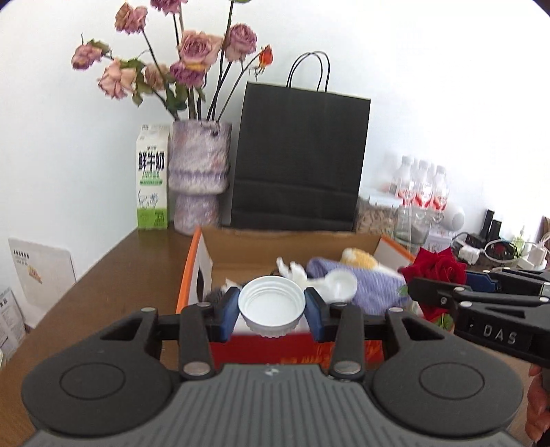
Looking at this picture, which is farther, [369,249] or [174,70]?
[369,249]

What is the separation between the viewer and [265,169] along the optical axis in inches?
19.51

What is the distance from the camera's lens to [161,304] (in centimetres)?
30.9

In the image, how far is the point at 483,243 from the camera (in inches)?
23.82

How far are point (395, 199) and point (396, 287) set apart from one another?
0.315 m

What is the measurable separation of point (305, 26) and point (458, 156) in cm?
55.7

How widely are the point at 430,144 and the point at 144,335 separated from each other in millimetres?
751

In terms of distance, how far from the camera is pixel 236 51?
1.176ft

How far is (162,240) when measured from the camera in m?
0.497

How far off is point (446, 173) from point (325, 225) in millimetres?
396

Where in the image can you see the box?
[193,275]

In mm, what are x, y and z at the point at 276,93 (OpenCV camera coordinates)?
(7, -269, 454)

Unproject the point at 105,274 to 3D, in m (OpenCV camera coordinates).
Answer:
(-0.272, 0.072, 0.347)

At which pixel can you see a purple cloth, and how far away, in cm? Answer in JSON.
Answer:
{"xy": [371, 285], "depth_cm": 29.0}

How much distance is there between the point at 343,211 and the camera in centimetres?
52.0

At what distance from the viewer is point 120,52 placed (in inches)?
18.62

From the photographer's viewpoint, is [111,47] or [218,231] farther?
[111,47]

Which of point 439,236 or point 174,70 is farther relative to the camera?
point 439,236

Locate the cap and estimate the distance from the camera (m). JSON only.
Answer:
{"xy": [272, 308], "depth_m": 0.132}

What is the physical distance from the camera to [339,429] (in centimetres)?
3.8
